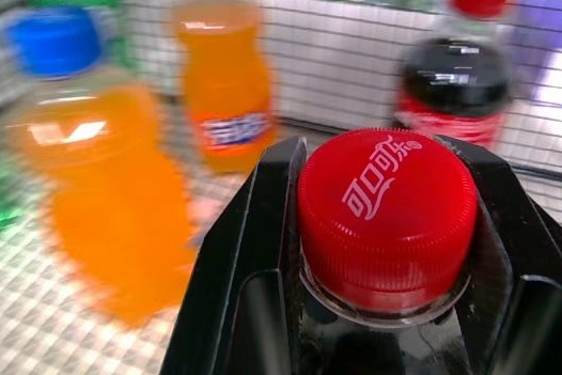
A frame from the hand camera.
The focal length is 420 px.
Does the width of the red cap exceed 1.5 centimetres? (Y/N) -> Y
